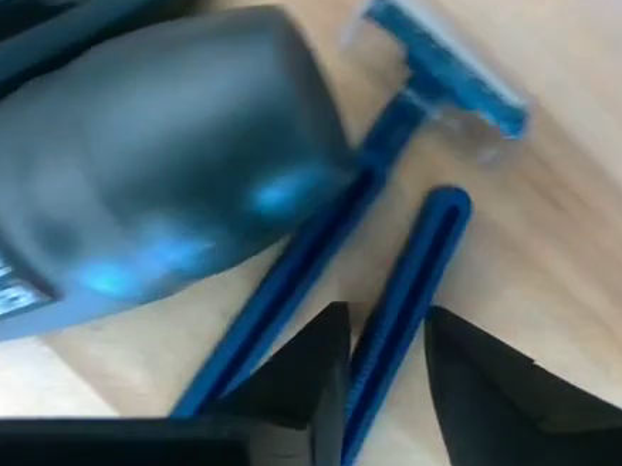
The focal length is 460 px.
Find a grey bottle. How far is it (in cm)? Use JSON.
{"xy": [129, 196], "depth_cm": 7.0}
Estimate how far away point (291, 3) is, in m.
0.106
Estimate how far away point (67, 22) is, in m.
0.083
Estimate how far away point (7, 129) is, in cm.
7.2
